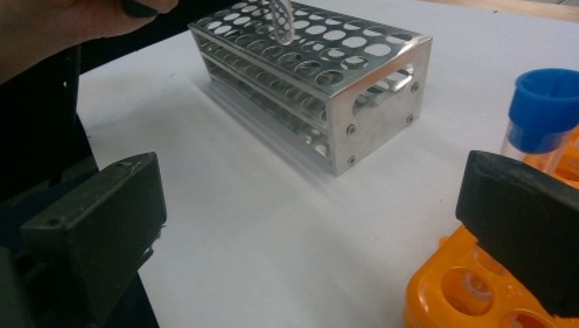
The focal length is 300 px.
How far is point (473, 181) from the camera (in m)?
0.078
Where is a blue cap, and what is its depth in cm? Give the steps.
Pixel: (544, 112)
Endpoints: (543, 70), (543, 152)
Size in the image = 152 - 70 = 82 px
True size: about 2.2 cm
Distance = focal length * true size / size in the image = 300 * 2.2 / 82 = 8.0 cm
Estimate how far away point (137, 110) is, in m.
0.366
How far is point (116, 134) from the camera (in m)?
0.337
